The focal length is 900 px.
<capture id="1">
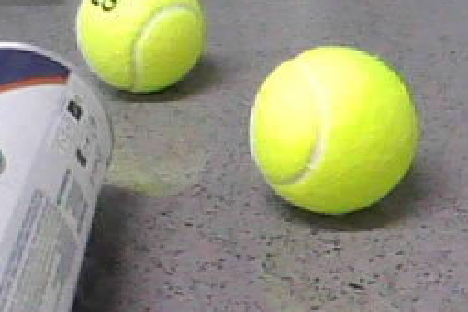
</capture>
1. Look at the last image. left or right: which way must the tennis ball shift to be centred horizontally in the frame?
left
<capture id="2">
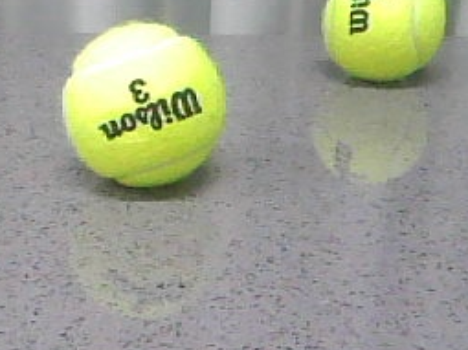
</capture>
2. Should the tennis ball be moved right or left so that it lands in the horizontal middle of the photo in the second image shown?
right
